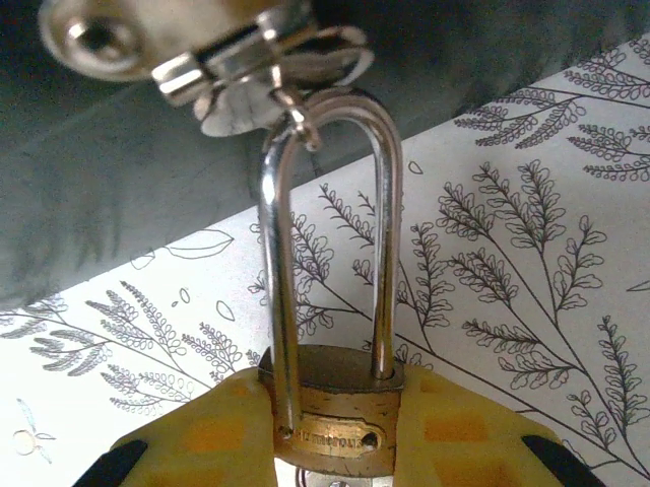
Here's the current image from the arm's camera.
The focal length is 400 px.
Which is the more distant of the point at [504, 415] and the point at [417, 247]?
The point at [417, 247].

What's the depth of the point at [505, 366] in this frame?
96 millimetres.

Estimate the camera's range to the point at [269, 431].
70 millimetres.

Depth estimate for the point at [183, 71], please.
45 millimetres.

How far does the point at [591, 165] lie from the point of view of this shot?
93 millimetres.

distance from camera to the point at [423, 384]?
83 millimetres.

